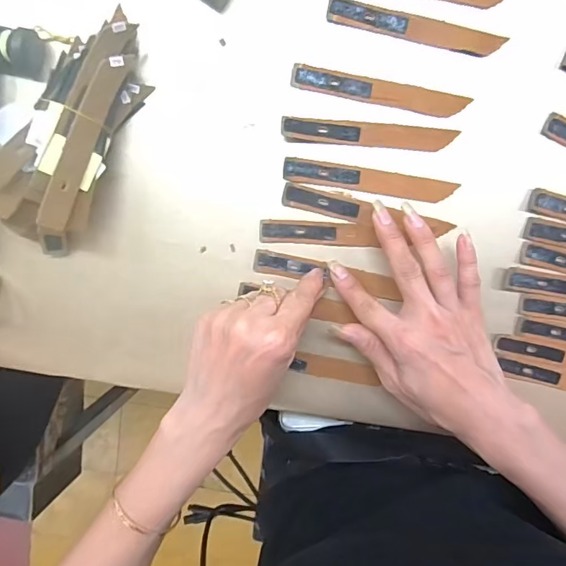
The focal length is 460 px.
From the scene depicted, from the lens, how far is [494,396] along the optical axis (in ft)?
0.959

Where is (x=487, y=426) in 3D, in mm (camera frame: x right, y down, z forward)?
(134, 94, 288)

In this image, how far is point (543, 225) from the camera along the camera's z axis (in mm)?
321

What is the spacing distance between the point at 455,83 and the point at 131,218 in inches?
9.97

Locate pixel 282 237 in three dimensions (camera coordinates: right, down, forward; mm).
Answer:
(1, -33, 341)

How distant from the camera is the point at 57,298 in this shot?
1.212 ft

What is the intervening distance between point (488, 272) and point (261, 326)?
17.8 centimetres

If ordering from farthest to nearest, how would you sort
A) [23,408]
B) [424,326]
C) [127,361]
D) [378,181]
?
1. [23,408]
2. [127,361]
3. [378,181]
4. [424,326]

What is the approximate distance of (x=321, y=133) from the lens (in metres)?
0.328

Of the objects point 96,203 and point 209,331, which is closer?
point 209,331

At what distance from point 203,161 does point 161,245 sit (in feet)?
0.231

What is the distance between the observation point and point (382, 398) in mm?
353

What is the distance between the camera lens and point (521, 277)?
320 millimetres

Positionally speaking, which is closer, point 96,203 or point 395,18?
point 395,18

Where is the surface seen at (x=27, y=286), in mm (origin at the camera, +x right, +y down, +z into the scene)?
(-191, 3, 370)

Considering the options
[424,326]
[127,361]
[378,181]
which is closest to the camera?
[424,326]

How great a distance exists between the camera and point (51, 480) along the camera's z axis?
2.504 feet

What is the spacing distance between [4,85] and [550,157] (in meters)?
0.385

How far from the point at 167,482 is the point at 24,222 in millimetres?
190

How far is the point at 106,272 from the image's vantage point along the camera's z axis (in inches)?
14.30

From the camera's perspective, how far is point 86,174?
1.052 feet

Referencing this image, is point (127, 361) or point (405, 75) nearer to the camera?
point (405, 75)

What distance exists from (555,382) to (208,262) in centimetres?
28.3
